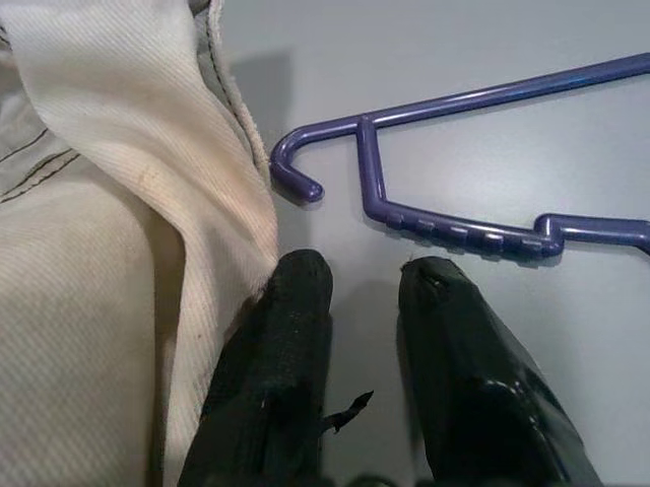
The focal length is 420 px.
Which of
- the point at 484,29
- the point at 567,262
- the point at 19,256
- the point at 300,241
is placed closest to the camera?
the point at 19,256

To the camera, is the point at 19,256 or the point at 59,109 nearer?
the point at 19,256

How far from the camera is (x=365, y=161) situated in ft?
0.460

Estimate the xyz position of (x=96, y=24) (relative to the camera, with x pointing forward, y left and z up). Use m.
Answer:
(0.086, 0.048, 0.046)

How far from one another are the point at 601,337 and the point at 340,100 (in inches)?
4.82

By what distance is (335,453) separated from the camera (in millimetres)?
95

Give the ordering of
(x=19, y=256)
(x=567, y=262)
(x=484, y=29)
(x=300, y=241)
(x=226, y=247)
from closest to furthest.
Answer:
1. (x=19, y=256)
2. (x=226, y=247)
3. (x=567, y=262)
4. (x=300, y=241)
5. (x=484, y=29)

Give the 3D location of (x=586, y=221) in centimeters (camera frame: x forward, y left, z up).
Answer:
(11.1, -7.1, 0.6)

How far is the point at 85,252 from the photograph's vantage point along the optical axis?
7.2 centimetres

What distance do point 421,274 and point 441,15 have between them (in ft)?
0.480

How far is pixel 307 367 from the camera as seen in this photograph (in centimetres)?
6.3

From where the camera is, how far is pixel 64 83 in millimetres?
87

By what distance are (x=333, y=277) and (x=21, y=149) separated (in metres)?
0.102

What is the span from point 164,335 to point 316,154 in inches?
3.66

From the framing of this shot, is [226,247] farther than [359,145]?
No

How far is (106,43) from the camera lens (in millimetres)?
86

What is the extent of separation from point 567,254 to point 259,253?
0.082 m

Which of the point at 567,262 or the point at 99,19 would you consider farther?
the point at 567,262

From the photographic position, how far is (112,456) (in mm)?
62

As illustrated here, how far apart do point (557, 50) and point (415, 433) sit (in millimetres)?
146

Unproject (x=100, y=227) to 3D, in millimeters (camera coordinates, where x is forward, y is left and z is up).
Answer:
(77, 42, 3)

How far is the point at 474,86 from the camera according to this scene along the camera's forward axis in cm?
15.2

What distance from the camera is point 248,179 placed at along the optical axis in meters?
0.095
